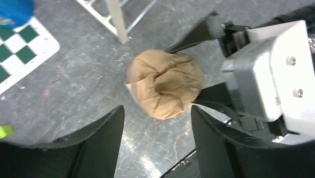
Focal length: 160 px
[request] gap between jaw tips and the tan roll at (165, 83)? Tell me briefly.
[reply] The gap is 3.0 inches.
